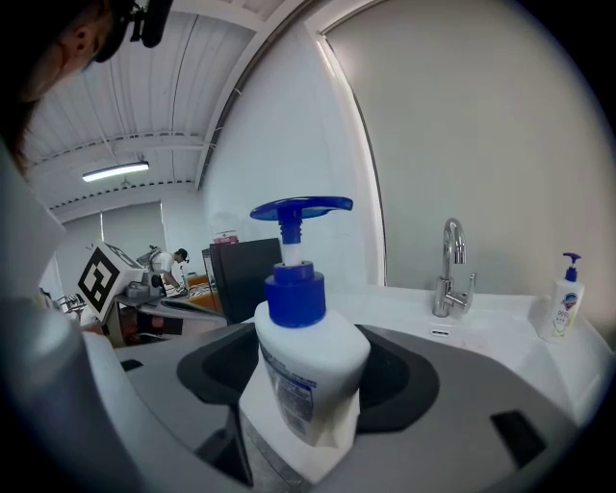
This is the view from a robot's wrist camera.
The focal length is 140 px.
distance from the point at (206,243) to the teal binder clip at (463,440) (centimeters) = Not in this picture
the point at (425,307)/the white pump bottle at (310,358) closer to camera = white pump bottle at (310,358)
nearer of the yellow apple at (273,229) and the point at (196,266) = Not in view
